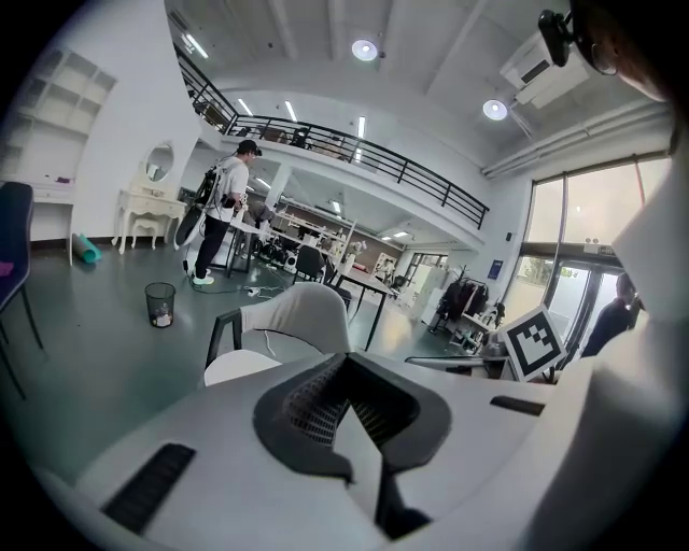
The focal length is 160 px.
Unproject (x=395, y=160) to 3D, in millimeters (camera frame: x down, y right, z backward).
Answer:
(-2797, 1244, -3417)

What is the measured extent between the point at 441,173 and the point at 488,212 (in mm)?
1672

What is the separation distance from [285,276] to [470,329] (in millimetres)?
3758

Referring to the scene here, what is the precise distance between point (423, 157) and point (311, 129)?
305.9cm

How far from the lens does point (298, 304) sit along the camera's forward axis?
705mm

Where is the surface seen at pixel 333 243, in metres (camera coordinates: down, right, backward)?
(-0.718, -0.266, -3.694)

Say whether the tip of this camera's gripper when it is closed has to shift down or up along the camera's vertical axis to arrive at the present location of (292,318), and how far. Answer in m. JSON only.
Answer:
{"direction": "down", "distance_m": 0.139}

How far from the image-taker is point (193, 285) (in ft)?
4.670

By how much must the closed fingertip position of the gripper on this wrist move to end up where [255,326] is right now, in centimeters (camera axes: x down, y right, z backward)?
(16.0, -37.4, -49.5)

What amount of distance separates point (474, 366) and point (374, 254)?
5922 millimetres

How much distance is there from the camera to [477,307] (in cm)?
272.9

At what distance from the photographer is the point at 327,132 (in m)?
3.471

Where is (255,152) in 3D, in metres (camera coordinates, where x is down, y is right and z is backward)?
(-1.292, -0.935, -1.346)

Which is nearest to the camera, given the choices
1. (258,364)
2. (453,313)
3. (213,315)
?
(258,364)

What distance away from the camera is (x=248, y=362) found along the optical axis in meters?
0.533

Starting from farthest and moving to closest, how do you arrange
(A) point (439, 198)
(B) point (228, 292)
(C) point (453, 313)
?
(A) point (439, 198)
(C) point (453, 313)
(B) point (228, 292)

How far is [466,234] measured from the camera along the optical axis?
338.4cm

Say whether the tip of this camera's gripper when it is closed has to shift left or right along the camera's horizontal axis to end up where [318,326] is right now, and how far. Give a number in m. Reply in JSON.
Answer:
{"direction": "left", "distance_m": 0.125}

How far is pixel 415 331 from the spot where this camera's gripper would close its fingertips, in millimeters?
3487

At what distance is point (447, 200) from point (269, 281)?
4.427 metres

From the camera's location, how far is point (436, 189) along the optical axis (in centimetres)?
345.4

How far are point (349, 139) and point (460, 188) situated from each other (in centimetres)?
316.2

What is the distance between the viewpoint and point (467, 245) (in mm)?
3490

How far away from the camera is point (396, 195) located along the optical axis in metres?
3.322

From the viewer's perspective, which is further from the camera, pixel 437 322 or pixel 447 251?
pixel 447 251

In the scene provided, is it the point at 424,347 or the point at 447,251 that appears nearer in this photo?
the point at 424,347

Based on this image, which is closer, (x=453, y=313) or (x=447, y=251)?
(x=453, y=313)
